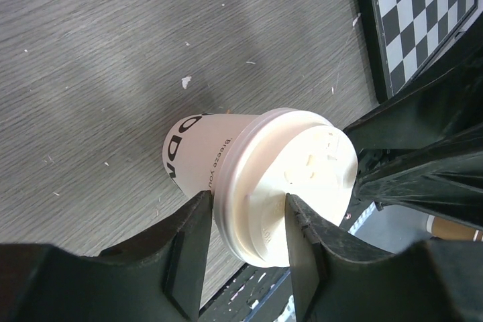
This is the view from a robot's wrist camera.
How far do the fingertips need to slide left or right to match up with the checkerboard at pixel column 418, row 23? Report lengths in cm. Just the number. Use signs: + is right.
22.6
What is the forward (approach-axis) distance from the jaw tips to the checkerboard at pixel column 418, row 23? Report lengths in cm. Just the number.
30.8
